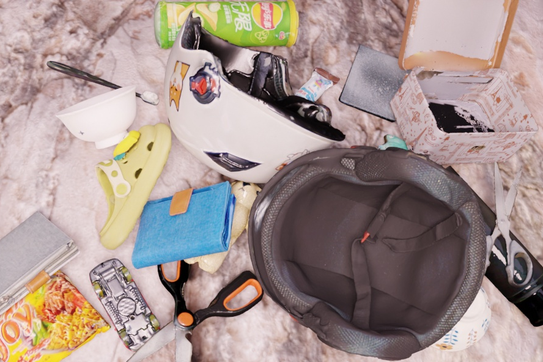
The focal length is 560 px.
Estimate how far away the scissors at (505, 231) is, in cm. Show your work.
Edges: (520, 166), (517, 287)
Real span across the line of sight ≈ 16.3 cm
Span in the image = sqrt((520 - 517)^2 + (287 - 166)^2) = 121 px
Depth = focal length * real span / span in the image = 560 * 16.3 / 121 = 75.4 cm
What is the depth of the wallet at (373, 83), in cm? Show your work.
Edges: (387, 54), (366, 112)
Real span across the line of sight ≈ 9.9 cm
Span in the image = sqrt((387 - 366)^2 + (112 - 54)^2) = 62 px
Depth = focal length * real span / span in the image = 560 * 9.9 / 62 = 89.4 cm
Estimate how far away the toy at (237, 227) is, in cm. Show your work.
Edges: (252, 183), (200, 269)
Real span across the line of sight ≈ 13.4 cm
Span in the image = sqrt((252 - 200)^2 + (269 - 183)^2) = 100 px
Depth = focal length * real span / span in the image = 560 * 13.4 / 100 = 75.0 cm
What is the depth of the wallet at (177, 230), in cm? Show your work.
Edges: (136, 235), (233, 216)
Real span across the line of sight ≈ 12.7 cm
Span in the image = sqrt((233 - 136)^2 + (235 - 216)^2) = 99 px
Depth = focal length * real span / span in the image = 560 * 12.7 / 99 = 71.8 cm
